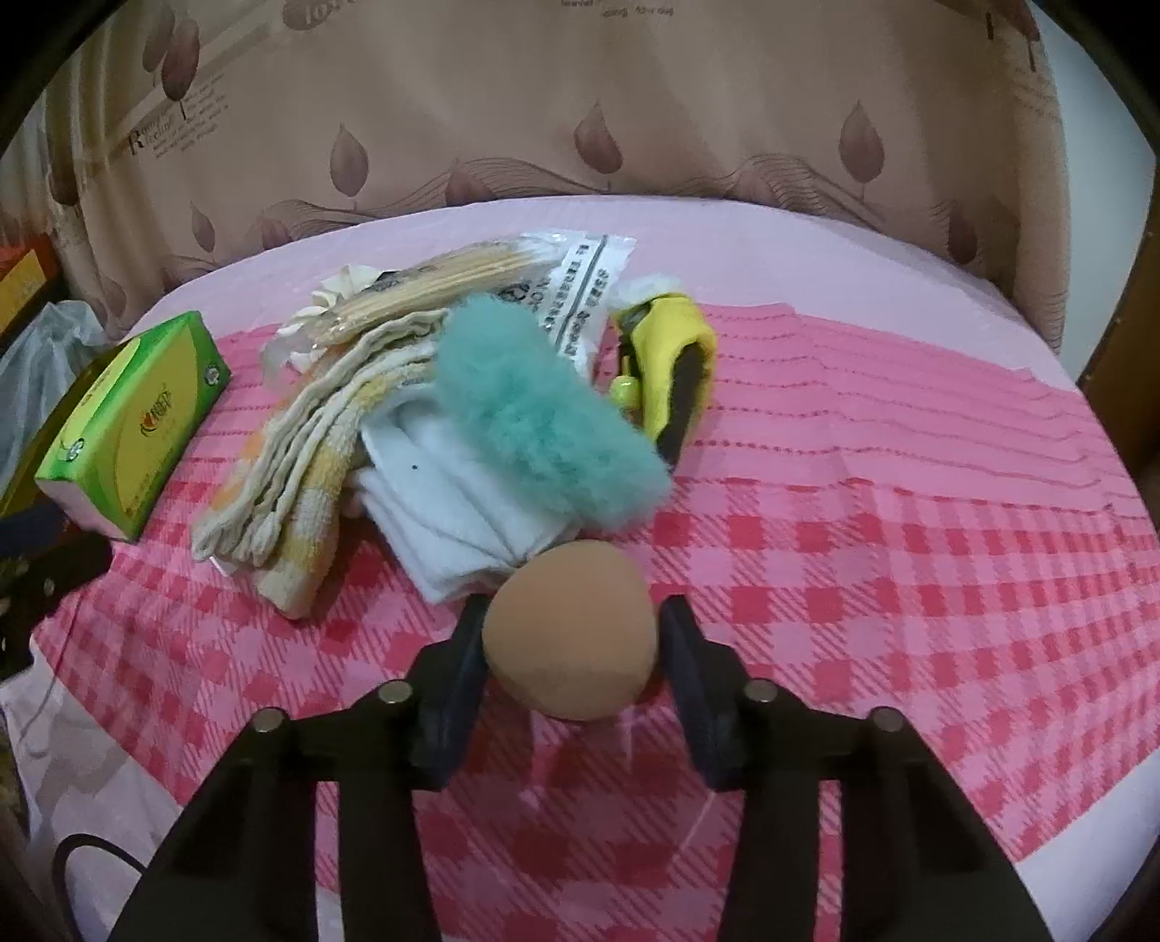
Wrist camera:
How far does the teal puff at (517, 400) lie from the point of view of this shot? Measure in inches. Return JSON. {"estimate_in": 4.0}
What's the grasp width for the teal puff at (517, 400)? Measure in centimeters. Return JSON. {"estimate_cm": 3.0}
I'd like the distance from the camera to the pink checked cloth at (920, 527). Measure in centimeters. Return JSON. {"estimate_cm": 13.8}
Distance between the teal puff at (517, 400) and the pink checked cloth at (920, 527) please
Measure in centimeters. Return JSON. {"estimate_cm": 15.8}
